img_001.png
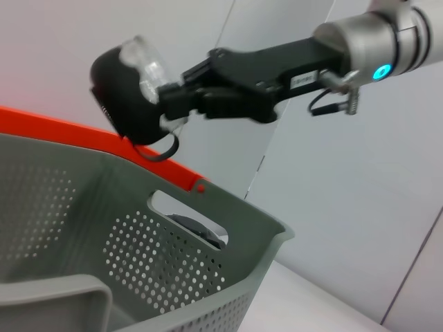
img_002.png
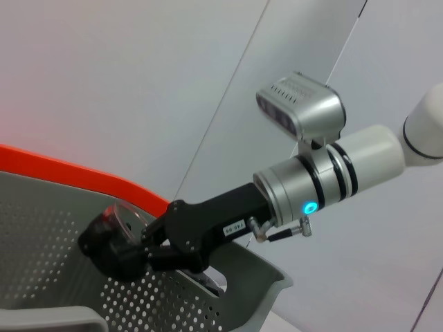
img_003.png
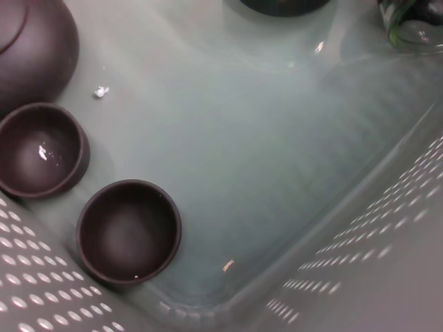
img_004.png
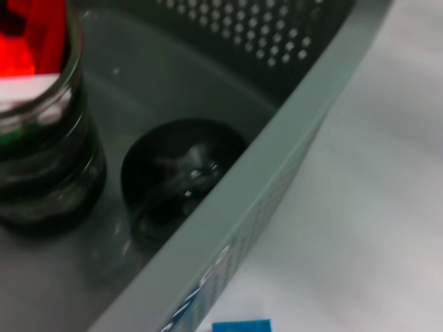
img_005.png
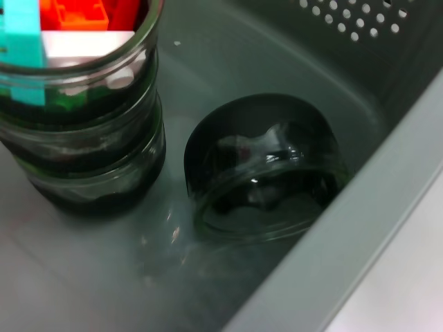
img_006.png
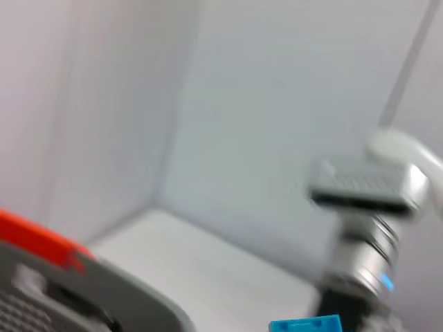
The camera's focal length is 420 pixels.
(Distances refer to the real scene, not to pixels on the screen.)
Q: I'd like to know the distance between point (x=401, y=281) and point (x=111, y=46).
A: about 0.661 metres
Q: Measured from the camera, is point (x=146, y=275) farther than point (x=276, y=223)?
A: no
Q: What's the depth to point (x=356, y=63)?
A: about 0.763 metres
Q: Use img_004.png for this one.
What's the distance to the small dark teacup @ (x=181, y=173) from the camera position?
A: about 0.200 metres
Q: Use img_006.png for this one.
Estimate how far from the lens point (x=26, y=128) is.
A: about 0.470 metres
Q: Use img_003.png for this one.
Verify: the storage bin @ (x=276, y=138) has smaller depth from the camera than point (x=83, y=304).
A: no
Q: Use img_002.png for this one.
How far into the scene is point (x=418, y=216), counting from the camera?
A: about 0.857 metres
